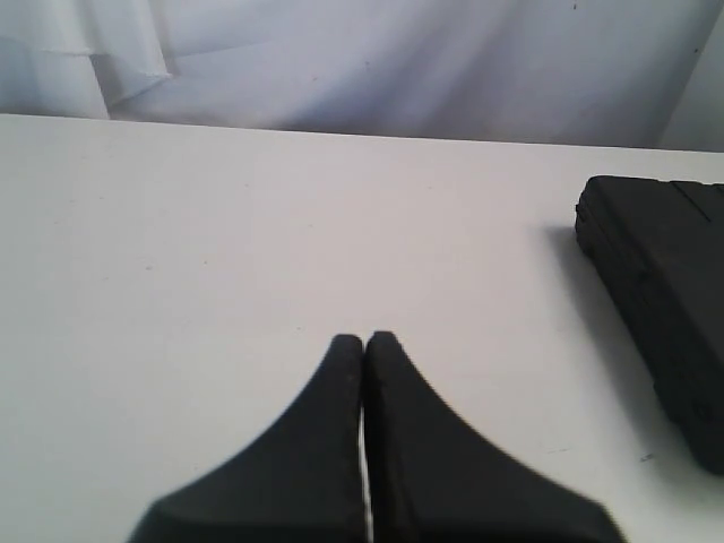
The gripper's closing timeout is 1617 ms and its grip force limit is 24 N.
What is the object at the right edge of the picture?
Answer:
It is a black, flat object with rounded edges that looks like a hard case.
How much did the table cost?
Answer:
Can't tell from the photo.
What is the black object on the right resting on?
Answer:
It is resting on the white table.
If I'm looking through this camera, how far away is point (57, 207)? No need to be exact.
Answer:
510 mm
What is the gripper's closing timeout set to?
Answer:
The closing timeout is set to 1617 ms.
